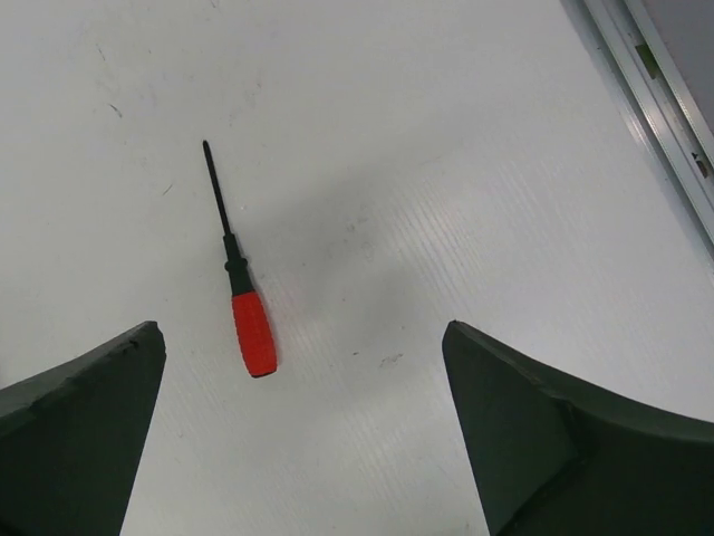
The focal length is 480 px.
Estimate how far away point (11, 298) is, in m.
0.363
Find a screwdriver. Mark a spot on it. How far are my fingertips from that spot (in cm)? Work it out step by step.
Where the fingertips would meet: pixel (304, 330), depth ≈ 14.9 cm
Screwdriver: pixel (253, 332), depth ≈ 32.0 cm
Ahead = object depth - fingertip depth = 32.0 - 14.9 = 17.1 cm
Right of the fingertips ≈ -3.5 cm
Down from the fingertips ≈ 2.2 cm
Total distance = √(ahead² + right² + down²) = √(17.1² + (-3.5)² + 2.2²) = 17.6 cm
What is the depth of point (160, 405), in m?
0.351
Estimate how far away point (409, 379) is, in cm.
32.7
